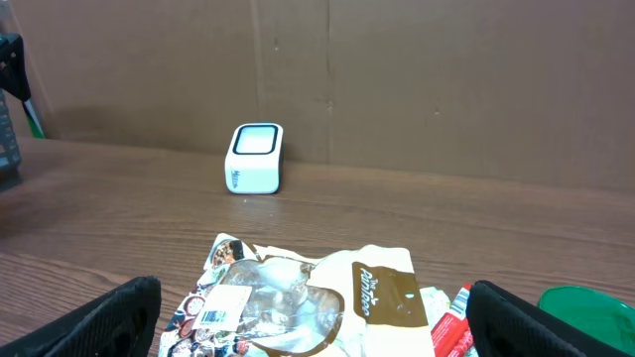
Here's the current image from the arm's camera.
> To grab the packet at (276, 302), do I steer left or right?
left
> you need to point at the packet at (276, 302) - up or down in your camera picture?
down
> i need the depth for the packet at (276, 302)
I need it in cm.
29.3
